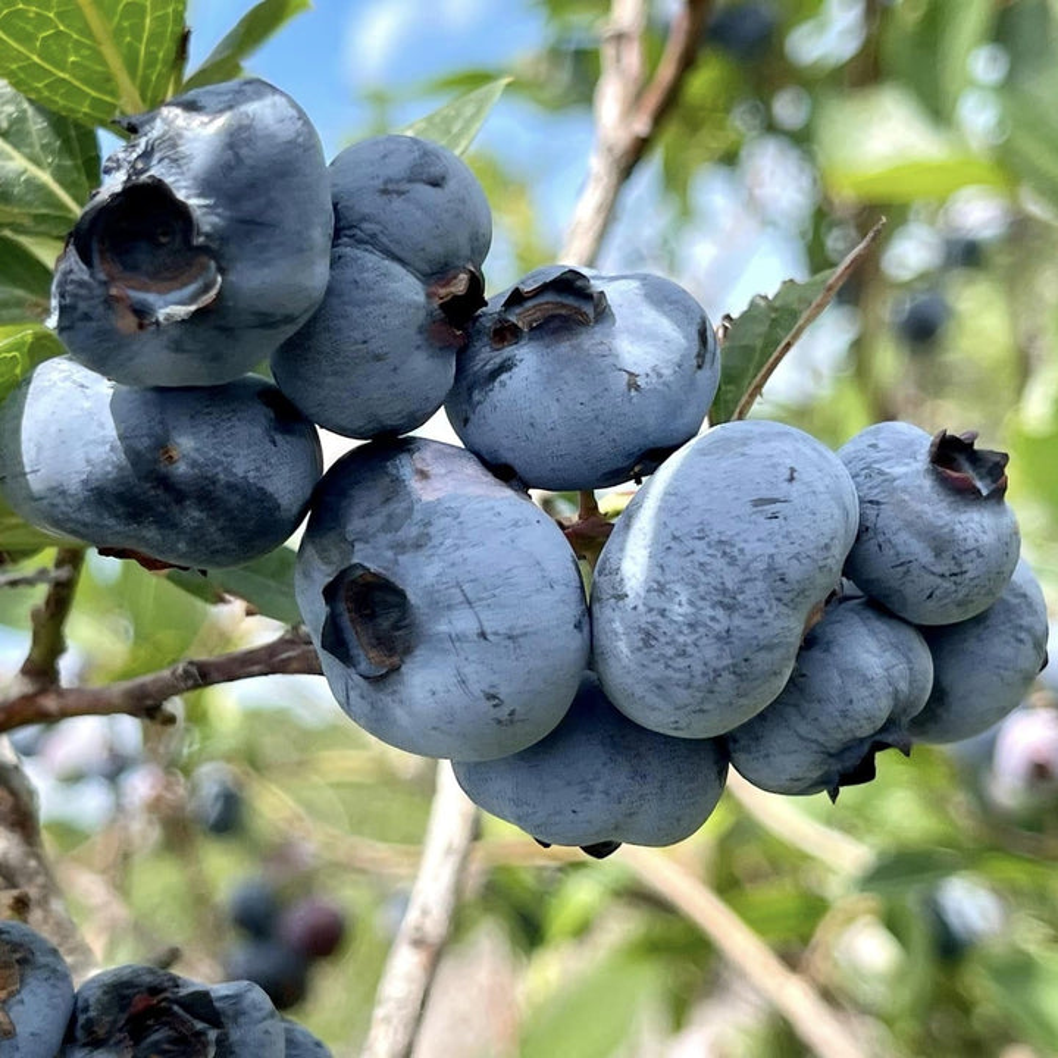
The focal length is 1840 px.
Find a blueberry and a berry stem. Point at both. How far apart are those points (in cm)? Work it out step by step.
Blueberry: pixel (440, 603), depth ≈ 10.4 cm
Berry stem: pixel (807, 319), depth ≈ 11.7 cm
Gap in the image plane ≈ 2.9 cm
Depth gap = 11.7 - 10.4 = 1.3 cm
Distance = sqrt(gap in the image plane^2 + depth gap^2) = sqrt(2.9^2 + 1.3^2) = 3.2 cm
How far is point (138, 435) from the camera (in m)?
0.105
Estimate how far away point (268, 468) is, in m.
0.107
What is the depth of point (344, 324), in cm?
10.6
